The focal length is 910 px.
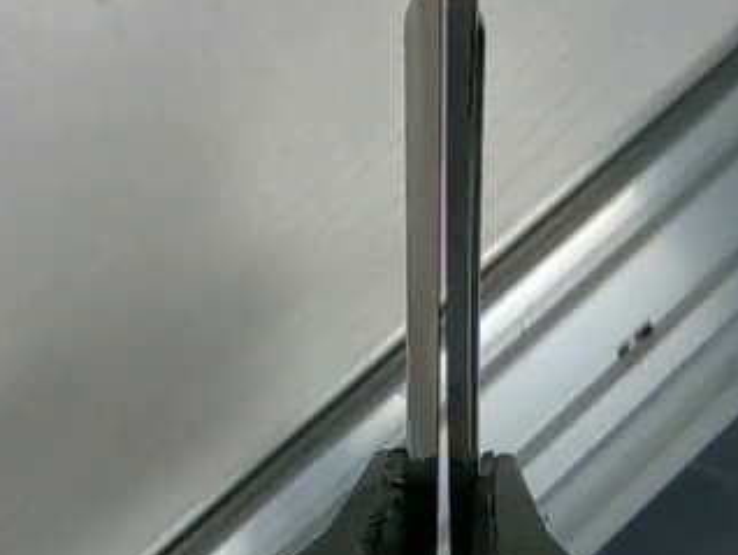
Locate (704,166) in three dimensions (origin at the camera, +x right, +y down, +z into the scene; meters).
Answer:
(0.106, -0.036, 0.277)

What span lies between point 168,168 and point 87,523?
0.10 m

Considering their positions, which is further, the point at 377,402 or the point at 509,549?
the point at 377,402

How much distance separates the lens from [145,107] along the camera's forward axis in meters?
0.24

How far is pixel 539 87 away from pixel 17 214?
14.3 cm

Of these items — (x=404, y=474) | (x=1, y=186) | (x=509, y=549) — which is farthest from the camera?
(x=1, y=186)

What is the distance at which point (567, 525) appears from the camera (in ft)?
0.92

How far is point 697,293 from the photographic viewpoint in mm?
282

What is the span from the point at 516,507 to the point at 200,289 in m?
0.15

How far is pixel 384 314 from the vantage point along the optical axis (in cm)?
26.3

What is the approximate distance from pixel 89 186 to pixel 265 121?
0.05 meters

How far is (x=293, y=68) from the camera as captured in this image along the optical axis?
0.25 metres

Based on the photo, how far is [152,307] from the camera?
9.79 inches

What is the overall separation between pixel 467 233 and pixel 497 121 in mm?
135

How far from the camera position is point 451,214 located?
0.437ft

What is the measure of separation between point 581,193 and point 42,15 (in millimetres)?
151

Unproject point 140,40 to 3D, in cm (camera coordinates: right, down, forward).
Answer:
(-5.6, -5.9, 23.9)

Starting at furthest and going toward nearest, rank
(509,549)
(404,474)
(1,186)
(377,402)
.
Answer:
(377,402)
(1,186)
(404,474)
(509,549)

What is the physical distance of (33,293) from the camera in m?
0.24

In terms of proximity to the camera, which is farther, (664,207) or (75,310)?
(664,207)

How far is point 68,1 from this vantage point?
234mm

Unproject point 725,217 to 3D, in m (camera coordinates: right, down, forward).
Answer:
(0.115, -0.020, 0.281)

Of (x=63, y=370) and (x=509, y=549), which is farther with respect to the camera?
(x=63, y=370)
